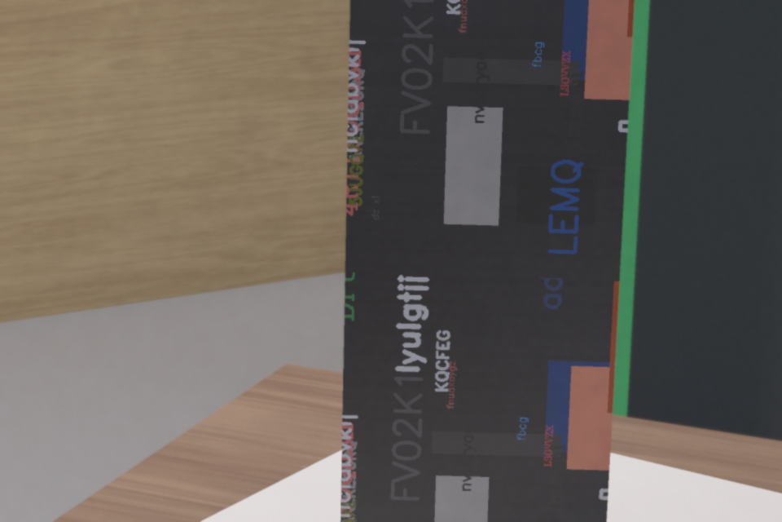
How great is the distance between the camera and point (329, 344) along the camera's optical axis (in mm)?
3279

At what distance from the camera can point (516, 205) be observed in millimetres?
567

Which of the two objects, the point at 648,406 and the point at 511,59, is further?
the point at 648,406

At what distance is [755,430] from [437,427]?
7.025ft

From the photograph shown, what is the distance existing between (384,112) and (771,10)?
204.7 cm

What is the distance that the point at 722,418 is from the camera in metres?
2.69

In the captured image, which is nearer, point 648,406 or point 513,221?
point 513,221

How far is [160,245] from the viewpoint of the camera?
3.45 metres

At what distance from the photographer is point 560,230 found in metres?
0.57

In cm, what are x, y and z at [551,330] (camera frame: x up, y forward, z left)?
(-1.8, 57.6, -4.0)

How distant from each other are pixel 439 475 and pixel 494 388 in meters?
0.03

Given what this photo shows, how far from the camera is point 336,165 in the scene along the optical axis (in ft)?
11.74

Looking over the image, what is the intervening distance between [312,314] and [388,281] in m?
2.85

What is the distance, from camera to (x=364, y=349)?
57.8cm

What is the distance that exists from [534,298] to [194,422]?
2.40 metres

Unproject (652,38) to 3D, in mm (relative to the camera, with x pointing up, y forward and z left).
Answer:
(254, 2610, -298)

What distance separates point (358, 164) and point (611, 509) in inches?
7.87

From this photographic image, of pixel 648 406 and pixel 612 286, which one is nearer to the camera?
pixel 612 286

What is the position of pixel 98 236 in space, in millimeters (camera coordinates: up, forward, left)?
(36, 3391, 434)

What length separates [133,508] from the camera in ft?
2.33

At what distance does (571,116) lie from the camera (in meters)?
0.56
